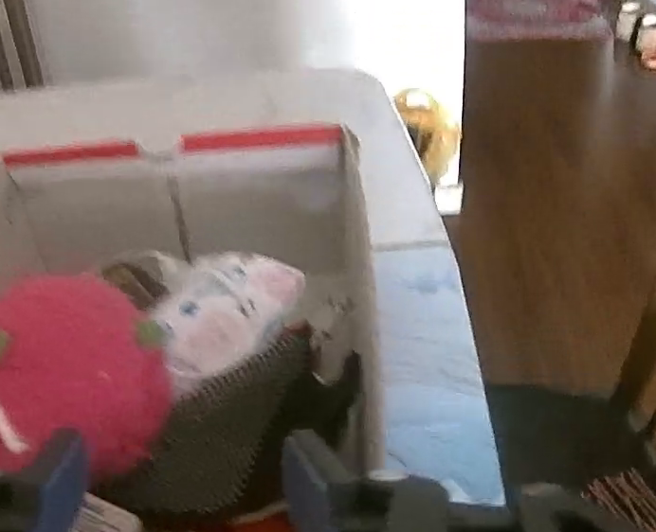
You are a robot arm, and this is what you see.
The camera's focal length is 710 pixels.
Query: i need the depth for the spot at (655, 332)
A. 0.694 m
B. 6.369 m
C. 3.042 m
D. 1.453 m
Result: A.
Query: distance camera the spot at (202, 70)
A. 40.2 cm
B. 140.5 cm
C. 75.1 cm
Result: B.
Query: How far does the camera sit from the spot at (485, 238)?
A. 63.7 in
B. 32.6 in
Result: A.
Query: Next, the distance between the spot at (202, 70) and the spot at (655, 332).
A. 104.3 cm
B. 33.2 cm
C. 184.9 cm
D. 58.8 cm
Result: A.
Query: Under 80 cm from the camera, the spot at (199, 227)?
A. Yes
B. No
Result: A.
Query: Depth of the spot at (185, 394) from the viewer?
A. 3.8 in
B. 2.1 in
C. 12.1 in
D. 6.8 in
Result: C.
